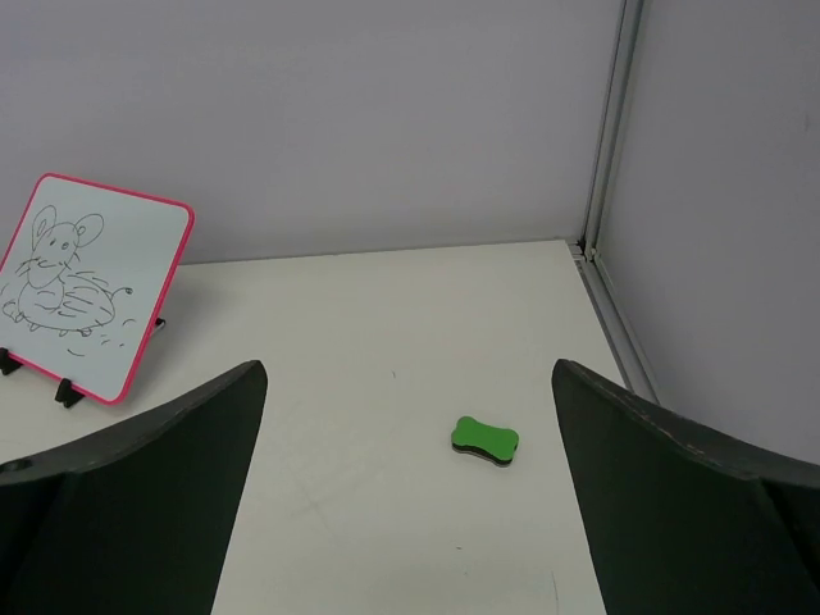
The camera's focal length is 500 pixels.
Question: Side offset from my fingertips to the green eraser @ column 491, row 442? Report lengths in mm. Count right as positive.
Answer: 90

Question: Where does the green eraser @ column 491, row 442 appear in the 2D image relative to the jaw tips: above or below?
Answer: below

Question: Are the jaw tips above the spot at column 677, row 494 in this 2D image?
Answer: yes

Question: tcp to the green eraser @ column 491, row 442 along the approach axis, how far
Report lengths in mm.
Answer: 162

